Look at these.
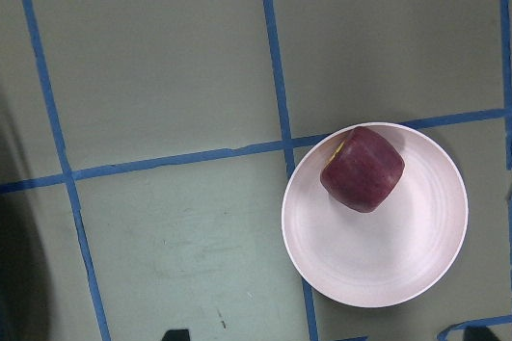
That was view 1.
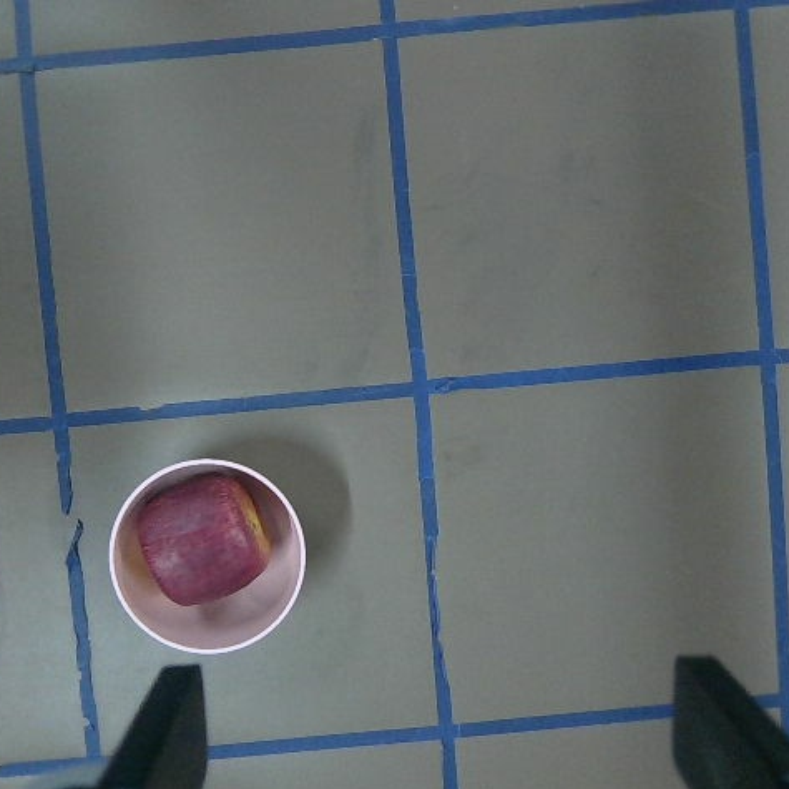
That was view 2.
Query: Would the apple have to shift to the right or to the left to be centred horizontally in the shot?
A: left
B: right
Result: B
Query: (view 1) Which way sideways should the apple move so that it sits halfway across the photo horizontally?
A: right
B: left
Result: B
